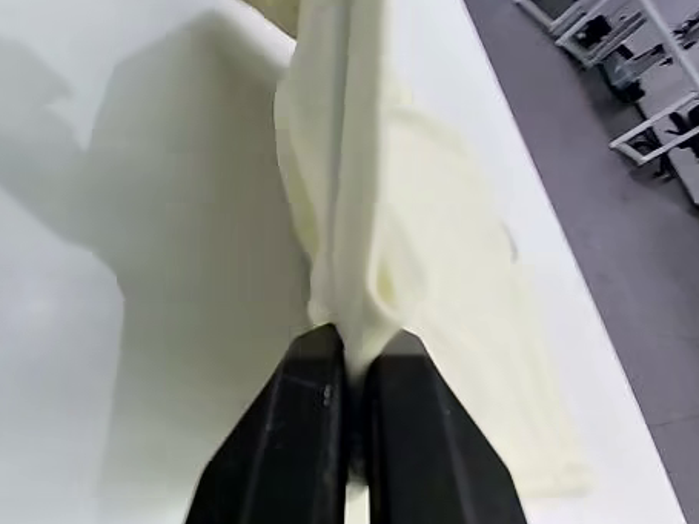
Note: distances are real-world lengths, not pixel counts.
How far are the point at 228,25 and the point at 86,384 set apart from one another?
233mm

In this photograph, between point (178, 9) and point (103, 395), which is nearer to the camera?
point (103, 395)

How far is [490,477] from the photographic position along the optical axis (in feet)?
0.19

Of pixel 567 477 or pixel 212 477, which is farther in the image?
pixel 567 477

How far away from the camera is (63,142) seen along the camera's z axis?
0.659 feet

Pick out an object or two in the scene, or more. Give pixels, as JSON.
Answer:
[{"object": "cloth", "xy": [363, 200]}]

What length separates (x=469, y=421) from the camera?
0.07 metres

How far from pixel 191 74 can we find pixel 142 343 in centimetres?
15.6

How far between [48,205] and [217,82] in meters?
0.12

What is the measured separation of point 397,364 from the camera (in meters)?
0.07

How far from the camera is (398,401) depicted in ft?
0.22

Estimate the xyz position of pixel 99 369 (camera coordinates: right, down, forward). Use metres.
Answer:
(-0.089, 0.038, 0.165)

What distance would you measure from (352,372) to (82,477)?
0.12 metres

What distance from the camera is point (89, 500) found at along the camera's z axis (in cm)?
14.4

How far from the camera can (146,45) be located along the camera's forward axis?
0.26m

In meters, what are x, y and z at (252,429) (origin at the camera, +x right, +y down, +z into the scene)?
(-0.013, 0.023, 0.064)

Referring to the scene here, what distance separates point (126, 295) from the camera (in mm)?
184
